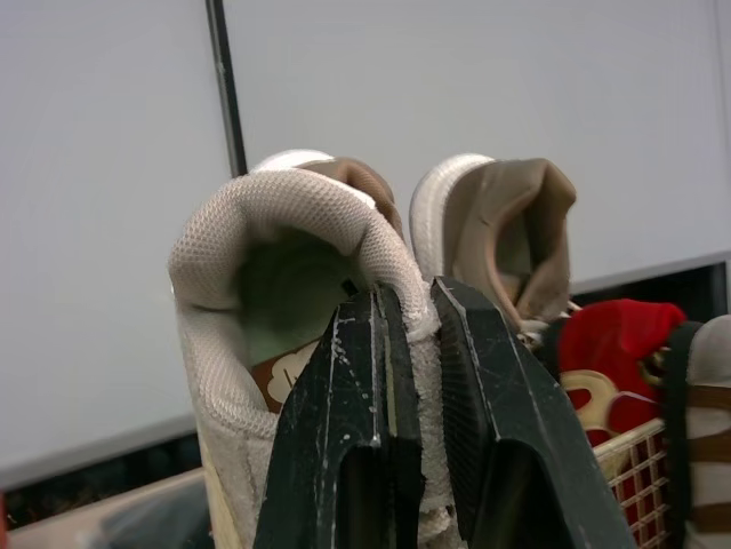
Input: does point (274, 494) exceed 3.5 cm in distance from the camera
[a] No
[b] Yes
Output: [b]
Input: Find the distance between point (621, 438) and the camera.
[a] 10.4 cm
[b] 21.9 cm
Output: [b]
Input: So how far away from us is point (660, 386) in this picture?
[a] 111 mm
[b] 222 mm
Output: [b]
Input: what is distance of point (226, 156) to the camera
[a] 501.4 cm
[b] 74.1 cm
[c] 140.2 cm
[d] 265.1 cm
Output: [b]
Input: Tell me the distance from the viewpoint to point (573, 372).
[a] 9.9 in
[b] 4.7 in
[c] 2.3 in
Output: [a]
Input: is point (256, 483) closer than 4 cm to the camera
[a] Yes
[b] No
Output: [b]
